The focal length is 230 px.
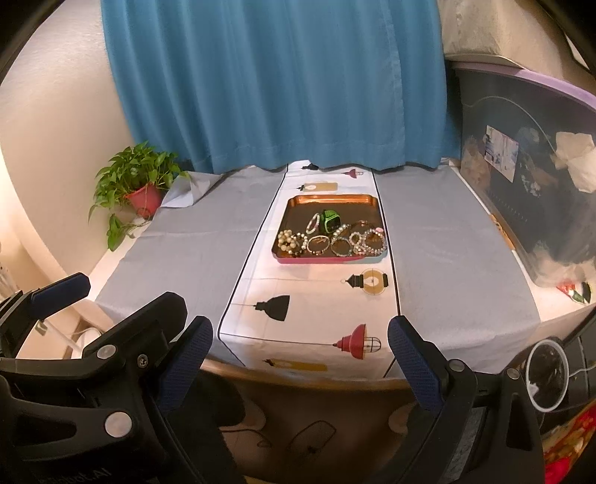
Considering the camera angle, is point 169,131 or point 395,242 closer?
point 395,242

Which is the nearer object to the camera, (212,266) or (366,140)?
(212,266)

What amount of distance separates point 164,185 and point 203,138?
246mm

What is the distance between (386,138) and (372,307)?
0.546 meters

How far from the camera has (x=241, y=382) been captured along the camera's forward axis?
2.575 ft

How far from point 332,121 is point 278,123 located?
0.200 meters

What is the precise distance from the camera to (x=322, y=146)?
0.718 meters

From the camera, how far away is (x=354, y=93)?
0.574 metres

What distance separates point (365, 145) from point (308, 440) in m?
1.026

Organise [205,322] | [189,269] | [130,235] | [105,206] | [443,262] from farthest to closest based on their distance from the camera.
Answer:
[130,235]
[105,206]
[189,269]
[443,262]
[205,322]

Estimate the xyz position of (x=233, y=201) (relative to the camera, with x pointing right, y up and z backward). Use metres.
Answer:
(-0.221, 0.170, -0.750)

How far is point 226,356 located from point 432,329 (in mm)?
418

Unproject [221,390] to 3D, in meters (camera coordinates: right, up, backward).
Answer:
(-0.204, -0.370, -0.505)

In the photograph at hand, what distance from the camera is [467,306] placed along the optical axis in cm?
33.5

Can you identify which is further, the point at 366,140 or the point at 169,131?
the point at 169,131

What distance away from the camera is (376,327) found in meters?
0.354

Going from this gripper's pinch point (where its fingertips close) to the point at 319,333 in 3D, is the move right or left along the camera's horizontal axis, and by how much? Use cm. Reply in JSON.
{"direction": "right", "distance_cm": 3.4}

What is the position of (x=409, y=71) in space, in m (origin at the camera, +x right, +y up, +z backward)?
(0.349, 0.565, -0.488)

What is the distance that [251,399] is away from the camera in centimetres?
73.0

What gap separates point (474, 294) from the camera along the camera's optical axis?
0.346m

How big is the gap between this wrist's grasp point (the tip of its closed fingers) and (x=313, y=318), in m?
0.273

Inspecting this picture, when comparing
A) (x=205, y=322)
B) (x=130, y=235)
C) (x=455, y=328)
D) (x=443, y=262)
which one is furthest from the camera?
(x=130, y=235)

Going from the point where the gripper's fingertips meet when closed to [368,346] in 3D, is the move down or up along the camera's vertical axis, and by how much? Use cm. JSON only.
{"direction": "down", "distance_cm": 11.5}

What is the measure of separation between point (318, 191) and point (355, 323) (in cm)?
45.8

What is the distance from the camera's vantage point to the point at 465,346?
0.971 ft

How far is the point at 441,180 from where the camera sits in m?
0.657

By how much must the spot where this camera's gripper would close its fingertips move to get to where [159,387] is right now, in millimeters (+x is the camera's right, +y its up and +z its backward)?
(-47, -8, 74)
